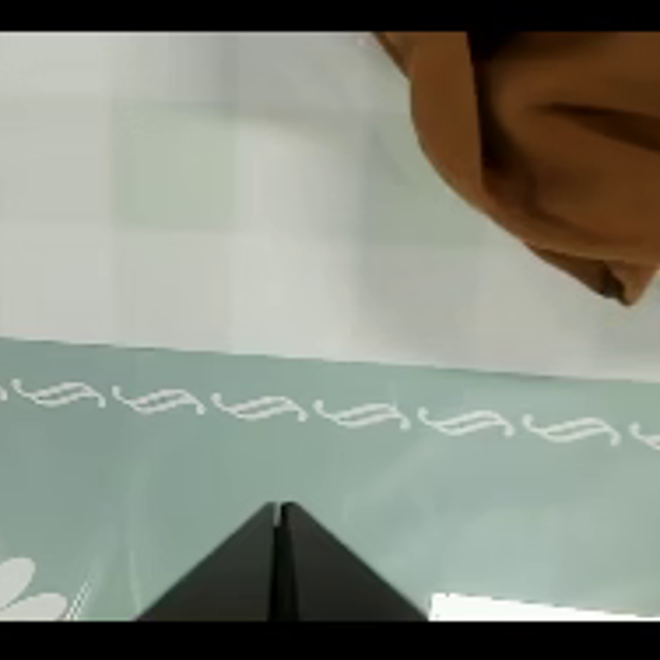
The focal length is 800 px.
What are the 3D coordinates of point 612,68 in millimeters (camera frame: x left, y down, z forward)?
(-81, -75, 243)

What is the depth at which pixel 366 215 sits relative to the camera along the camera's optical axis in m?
0.263

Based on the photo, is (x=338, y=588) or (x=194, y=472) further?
(x=194, y=472)

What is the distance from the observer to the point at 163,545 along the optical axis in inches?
11.95

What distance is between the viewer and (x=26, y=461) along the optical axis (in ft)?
0.961

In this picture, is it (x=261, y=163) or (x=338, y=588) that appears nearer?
(x=338, y=588)

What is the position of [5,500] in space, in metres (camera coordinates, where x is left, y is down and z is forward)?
(0.124, 0.065, 0.298)

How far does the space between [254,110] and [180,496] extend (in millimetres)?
142

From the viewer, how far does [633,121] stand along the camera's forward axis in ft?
0.823

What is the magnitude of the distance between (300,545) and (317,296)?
0.400 feet

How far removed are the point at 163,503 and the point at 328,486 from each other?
0.063 meters

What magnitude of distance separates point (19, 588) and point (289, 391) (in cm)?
14.0

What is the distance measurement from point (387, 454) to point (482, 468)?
3.4 cm

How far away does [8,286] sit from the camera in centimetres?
27.2

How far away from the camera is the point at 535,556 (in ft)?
0.987

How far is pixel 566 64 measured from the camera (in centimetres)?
24.3

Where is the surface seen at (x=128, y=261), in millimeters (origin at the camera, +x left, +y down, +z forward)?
(68, -23, 268)

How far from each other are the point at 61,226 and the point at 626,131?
7.08 inches

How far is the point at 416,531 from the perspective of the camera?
299mm

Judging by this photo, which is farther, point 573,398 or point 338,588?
point 573,398

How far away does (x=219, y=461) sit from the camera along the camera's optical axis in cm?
29.2
